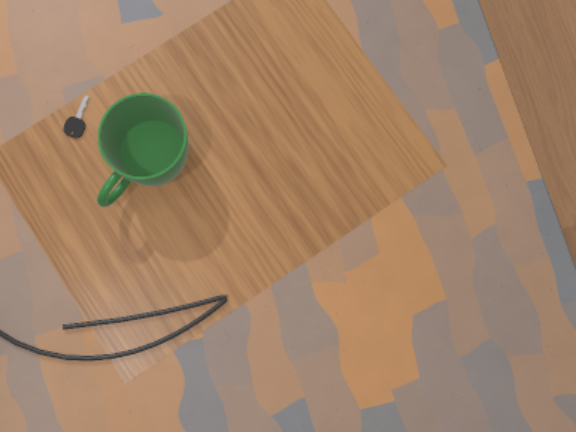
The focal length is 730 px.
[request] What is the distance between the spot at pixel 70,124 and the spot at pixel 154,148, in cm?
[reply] 10 centimetres
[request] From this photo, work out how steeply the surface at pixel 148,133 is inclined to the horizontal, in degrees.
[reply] 0°
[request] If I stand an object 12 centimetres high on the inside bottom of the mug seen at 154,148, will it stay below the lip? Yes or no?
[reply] No
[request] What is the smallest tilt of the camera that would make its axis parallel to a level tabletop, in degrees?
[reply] 81°
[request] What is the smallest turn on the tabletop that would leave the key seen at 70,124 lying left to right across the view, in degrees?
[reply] 70°
